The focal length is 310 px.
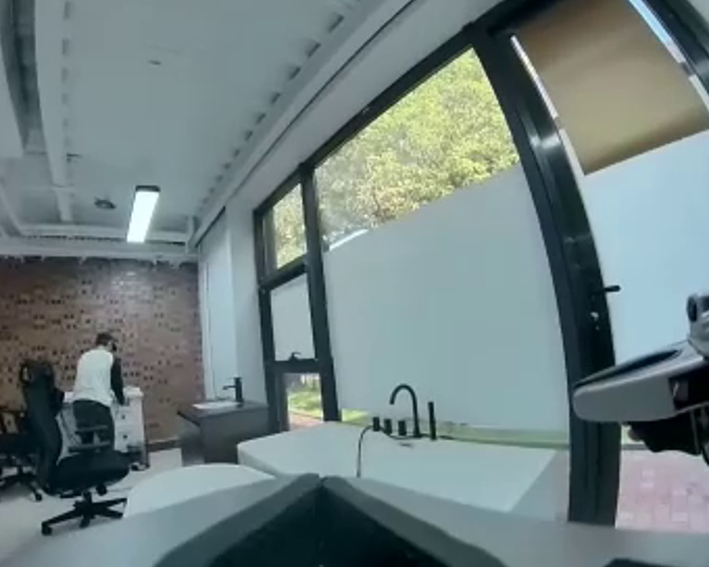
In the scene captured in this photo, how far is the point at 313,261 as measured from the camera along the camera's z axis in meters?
2.806

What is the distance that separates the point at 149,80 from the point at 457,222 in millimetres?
2540

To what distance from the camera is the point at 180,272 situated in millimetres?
4655

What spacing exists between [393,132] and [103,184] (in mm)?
3305

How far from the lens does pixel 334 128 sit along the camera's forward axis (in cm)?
260.5

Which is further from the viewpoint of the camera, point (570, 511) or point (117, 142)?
point (117, 142)

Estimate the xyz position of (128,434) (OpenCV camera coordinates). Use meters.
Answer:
(-2.767, 1.850, 3.048)

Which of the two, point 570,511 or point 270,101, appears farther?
point 270,101

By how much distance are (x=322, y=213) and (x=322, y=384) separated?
5.071 feet

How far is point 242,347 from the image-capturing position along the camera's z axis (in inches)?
130.09

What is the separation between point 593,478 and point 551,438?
0.276m

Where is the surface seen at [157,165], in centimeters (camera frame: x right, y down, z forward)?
(-214.1, -135.1, 302.1)

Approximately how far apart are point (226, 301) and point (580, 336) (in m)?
3.453

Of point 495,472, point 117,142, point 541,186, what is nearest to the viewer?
point 495,472

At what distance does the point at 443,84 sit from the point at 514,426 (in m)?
2.105

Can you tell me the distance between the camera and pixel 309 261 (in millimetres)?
2816

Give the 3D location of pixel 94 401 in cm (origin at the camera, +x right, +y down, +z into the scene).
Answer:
(-250.3, 112.1, 234.0)

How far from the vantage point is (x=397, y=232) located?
221.1 centimetres

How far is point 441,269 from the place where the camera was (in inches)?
75.90

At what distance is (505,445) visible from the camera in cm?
148.0

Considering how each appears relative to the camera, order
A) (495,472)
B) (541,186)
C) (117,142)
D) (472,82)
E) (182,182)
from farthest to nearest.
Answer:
1. (182,182)
2. (117,142)
3. (472,82)
4. (541,186)
5. (495,472)

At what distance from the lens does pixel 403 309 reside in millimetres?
2129

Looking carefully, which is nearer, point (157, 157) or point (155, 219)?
point (157, 157)
